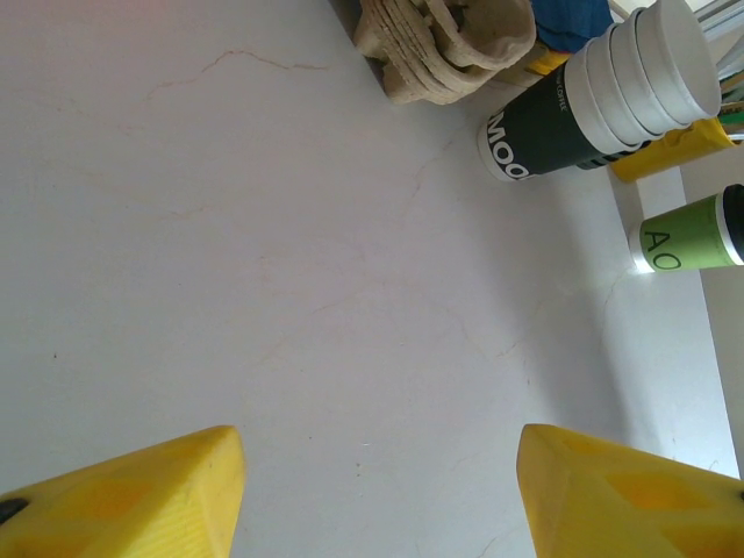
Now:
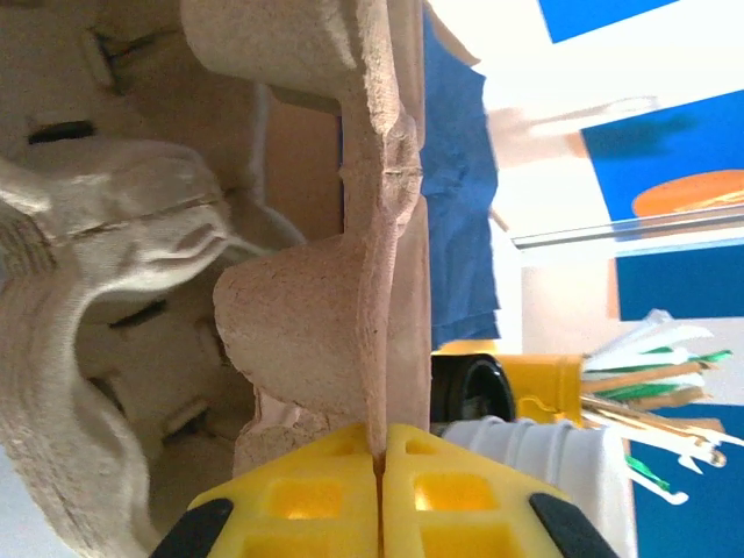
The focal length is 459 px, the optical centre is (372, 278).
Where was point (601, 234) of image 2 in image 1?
out of view
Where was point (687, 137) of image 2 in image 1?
out of view
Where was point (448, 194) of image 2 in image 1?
out of view
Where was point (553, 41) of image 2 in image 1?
out of view
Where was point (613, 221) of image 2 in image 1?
out of view
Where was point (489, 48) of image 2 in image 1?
out of view
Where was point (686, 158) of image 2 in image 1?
out of view
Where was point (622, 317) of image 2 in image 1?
out of view
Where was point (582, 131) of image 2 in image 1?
out of view
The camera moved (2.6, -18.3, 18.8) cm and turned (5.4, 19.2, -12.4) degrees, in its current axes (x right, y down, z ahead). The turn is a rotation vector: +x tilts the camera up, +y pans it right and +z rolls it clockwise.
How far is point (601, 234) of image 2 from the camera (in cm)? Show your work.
Same point in image 1: out of view, so can't triangulate
Estimated depth ~ 67.5 cm
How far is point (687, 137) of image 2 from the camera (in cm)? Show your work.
Same point in image 1: out of view, so can't triangulate
Estimated depth ~ 46.4 cm
